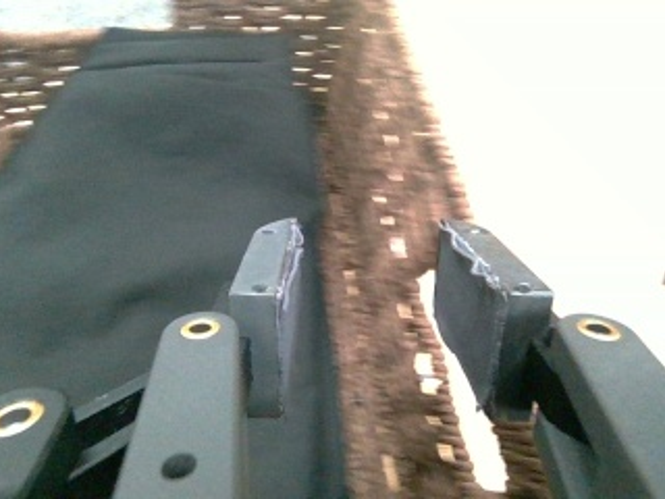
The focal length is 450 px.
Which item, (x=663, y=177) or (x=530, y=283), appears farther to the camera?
(x=663, y=177)

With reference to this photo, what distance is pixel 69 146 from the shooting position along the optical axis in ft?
0.84

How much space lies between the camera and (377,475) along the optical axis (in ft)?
0.73

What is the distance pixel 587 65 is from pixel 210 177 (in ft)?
1.05

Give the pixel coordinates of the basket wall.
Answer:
(383, 208)

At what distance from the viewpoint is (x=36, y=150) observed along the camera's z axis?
0.25m

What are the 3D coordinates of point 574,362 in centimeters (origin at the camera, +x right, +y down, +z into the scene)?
(3.4, 1.6, 6.4)

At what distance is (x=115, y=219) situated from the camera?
255mm

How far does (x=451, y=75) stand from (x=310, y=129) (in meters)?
0.13

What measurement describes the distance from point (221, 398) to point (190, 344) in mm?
14

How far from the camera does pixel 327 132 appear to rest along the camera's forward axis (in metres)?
0.29

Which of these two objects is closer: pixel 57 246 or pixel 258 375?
pixel 258 375

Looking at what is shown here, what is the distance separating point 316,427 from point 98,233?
0.522 ft

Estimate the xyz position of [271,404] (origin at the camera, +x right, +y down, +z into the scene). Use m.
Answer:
(-0.011, 0.028, 0.082)

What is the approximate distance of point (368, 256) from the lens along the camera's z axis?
25.3cm

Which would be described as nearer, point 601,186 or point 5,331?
point 5,331

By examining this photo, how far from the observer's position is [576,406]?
6.2 cm

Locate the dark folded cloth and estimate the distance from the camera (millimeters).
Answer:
(134, 196), 260 millimeters

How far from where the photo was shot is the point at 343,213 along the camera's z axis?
0.899 ft
